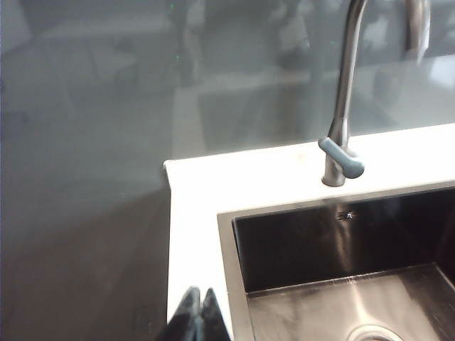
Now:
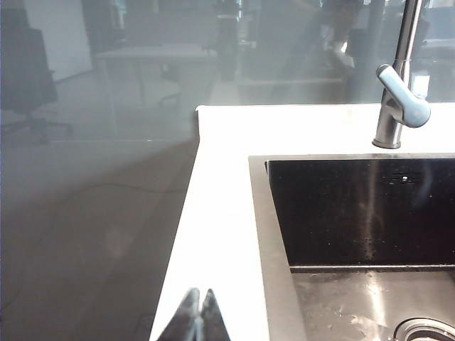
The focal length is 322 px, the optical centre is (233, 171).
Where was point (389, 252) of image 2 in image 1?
[341, 267]
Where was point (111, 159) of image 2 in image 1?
[90, 213]
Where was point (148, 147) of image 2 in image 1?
[123, 198]
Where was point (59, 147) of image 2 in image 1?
[38, 209]
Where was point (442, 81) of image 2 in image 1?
[379, 115]
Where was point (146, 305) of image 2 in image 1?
[141, 320]
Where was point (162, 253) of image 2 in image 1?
[149, 279]
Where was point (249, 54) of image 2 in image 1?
[206, 112]
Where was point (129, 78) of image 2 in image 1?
[95, 145]
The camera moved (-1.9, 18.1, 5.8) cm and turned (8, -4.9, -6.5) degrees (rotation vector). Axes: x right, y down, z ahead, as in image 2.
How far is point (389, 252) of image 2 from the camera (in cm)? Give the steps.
Match in image 1: (341, 267)
Lens distortion: small
With the camera's turn undone = (341, 267) rotated by (-8, 4.9, 6.5) degrees = (364, 337)
Parallax in y = 337 - 252 = 85 px
Pixels from centre = 337 - 171 = 166 px
Depth = (focal length × move down - pixels from centre × move ahead) / parallax = (322 × 18.1 - 166 × 5.8) / 85 = (5828.2 - 962.8) / 85 = 4865.4 / 85 = 57.2 cm
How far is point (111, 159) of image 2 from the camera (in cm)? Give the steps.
Match in image 1: (90, 213)
Lens distortion: small
With the camera's turn undone = (90, 213) rotated by (-8, 4.9, 6.5) degrees = (113, 243)
Parallax in y = 243 - 159 = 84 px
Pixels from centre = 243 - 171 = 72 px
Depth = (focal length × move down - pixels from centre × move ahead) / parallax = (322 × 18.1 - 72 × 5.8) / 84 = (5828.2 - 417.6) / 84 = 5410.6 / 84 = 64.4 cm
